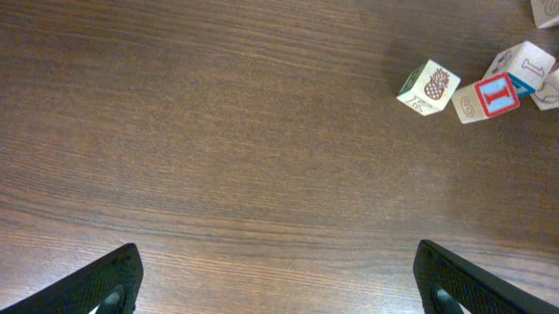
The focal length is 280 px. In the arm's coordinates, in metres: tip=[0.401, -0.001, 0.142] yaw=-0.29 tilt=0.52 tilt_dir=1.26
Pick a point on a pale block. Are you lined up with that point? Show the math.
Pale block: at (428, 90)
Going straight down, the gripper lands at: (276, 207)
Gap right in the picture ≈ 0.118 m
Gap up in the picture ≈ 0.097 m
Picture right, in the arm's axes = (cos(yaw), sin(yaw)) = (cos(-0.29), sin(-0.29)) = (0.958, -0.286)
Picture up, in the arm's axes = (-sin(yaw), cos(yaw)) = (0.286, 0.958)
Move = gap right × picture right + gap up × picture up = 0.118 × (0.958, -0.286) + 0.097 × (0.286, 0.958) = (0.141, 0.059) m
New position = tip + move = (0.401, -0.001) + (0.141, 0.059) = (0.542, 0.058) m
Distance to move = √(0.141² + 0.059²) = 0.153 m
Lined up (within 0.02 m)? 0.153 ≥ 0.02, so no
